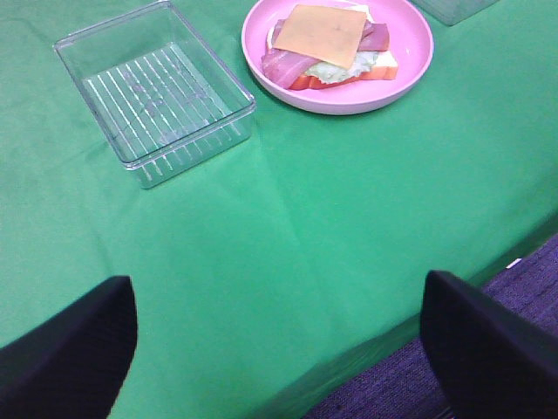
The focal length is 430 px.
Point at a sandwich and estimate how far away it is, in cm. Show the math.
Pixel: (324, 47)
Opposite edges: (266, 47), (388, 47)
Size in the image = 388 - 266 = 122 px
Actual size ~ 13.3 cm
Depth = focal length * actual size / size in the image = 430 * 13.3 / 122 = 46.9 cm
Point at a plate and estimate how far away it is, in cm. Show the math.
Pixel: (411, 43)
Opposite edges: (245, 57), (431, 57)
Size in the image = 431 - 245 = 186 px
Actual size ~ 19.9 cm
Depth = focal length * actual size / size in the image = 430 * 19.9 / 186 = 46.0 cm
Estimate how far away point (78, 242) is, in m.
0.381
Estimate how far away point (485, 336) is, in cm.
9.0
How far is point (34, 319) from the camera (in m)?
0.346
